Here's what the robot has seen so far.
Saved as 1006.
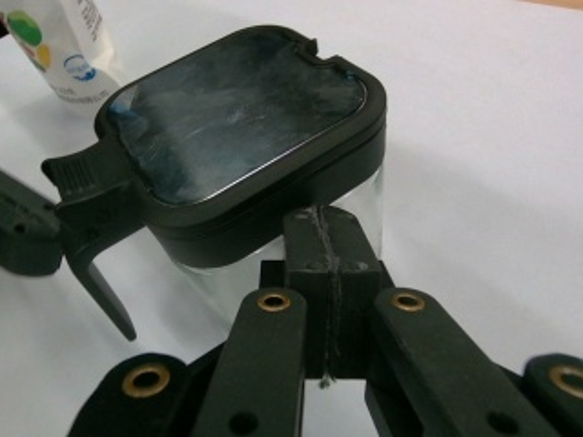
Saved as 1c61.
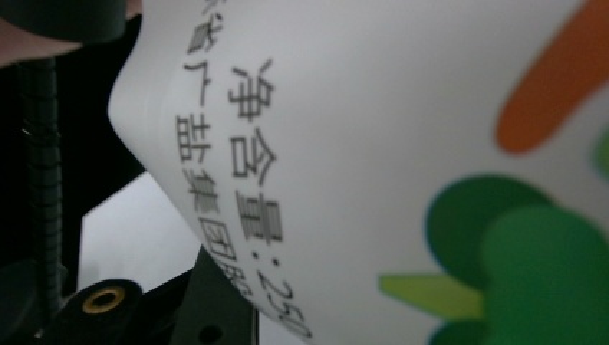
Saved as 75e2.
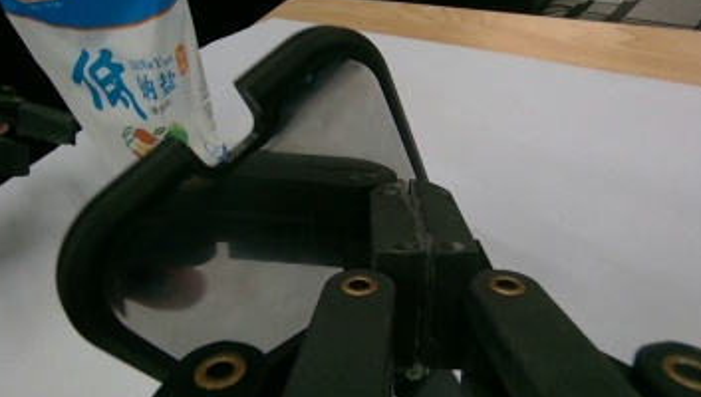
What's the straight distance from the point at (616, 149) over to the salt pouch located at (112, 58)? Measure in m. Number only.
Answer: 0.289
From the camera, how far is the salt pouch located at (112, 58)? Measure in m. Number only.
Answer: 0.248
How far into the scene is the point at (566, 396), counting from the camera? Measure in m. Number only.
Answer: 0.048
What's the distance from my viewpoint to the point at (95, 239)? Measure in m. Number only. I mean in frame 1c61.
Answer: 0.343
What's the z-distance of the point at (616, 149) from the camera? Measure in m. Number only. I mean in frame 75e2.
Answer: 0.235
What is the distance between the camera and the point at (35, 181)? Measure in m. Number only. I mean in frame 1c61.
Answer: 0.123
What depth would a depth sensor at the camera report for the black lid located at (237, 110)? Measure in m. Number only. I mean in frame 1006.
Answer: 0.107
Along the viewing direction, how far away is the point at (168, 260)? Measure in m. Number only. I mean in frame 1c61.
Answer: 0.265
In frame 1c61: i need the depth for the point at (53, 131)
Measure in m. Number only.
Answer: 0.118
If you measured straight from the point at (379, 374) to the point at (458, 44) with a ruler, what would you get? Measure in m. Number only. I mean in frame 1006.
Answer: 0.257
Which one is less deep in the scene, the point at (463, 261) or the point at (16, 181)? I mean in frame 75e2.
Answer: point at (463, 261)
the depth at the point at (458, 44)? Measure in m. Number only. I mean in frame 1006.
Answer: 0.263
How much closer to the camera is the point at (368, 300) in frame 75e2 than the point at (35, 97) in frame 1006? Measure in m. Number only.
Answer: 0.252
